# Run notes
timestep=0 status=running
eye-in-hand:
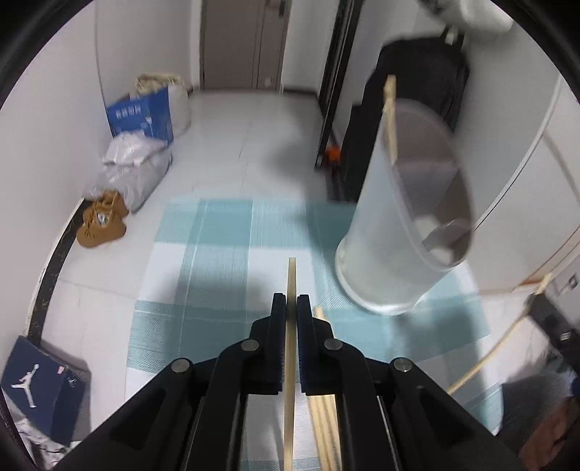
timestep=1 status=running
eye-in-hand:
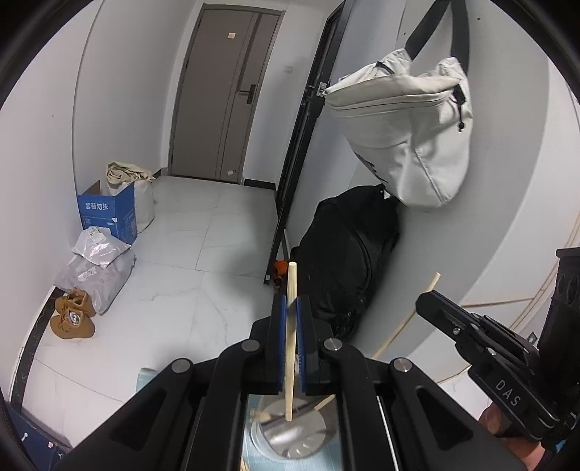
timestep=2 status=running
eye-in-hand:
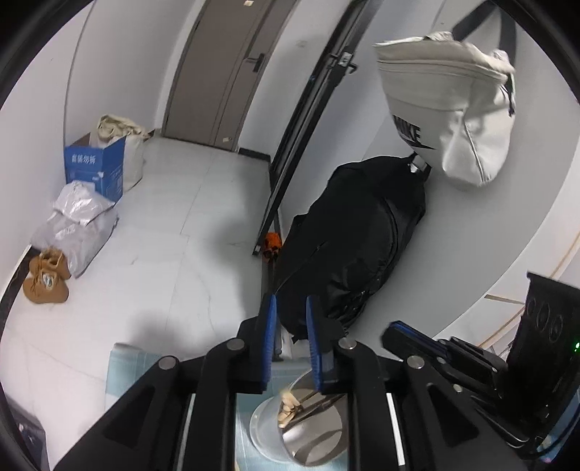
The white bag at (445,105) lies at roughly 170 millimeters from the camera.
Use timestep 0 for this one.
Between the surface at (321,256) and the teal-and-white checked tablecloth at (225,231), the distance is 120 millimeters.
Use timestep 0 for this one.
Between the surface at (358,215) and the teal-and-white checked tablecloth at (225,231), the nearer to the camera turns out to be the surface at (358,215).
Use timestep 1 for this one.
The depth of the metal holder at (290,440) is 210 millimeters.
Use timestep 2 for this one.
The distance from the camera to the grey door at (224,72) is 1538 millimeters.
